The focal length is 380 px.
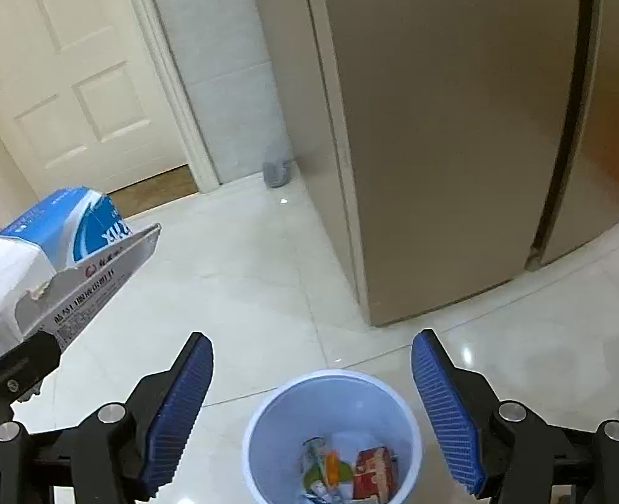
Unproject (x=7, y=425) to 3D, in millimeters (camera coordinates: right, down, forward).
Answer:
(-74, 43, 65)

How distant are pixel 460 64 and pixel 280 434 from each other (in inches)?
24.13

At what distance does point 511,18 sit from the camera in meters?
0.39

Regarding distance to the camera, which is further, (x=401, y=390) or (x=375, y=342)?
(x=375, y=342)

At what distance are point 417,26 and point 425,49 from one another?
1.39 inches

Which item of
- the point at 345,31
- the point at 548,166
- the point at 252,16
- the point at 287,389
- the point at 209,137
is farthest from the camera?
the point at 209,137

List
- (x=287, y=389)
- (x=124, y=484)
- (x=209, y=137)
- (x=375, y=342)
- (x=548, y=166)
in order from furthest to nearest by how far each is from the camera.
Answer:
1. (x=209, y=137)
2. (x=375, y=342)
3. (x=548, y=166)
4. (x=287, y=389)
5. (x=124, y=484)

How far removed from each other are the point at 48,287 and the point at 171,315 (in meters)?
0.91

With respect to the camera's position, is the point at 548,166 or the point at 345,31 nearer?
the point at 345,31

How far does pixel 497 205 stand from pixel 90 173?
5.010 ft

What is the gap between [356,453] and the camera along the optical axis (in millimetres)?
652

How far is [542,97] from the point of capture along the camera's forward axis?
497mm

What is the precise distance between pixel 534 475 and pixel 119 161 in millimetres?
1655

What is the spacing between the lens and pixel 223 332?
938 millimetres

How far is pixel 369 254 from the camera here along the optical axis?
2.159 ft

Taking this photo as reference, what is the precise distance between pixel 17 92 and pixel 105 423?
5.372ft

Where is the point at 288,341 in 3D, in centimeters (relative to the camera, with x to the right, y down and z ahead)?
(-5.0, 21.1, 88.9)

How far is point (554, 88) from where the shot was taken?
0.49 metres

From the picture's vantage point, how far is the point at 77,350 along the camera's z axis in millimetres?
964

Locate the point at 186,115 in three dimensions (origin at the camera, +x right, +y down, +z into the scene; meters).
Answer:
(-0.400, -0.440, 1.141)

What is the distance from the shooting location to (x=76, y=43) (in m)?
1.04

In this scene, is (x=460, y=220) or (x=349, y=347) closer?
(x=460, y=220)

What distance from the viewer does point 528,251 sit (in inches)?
31.25
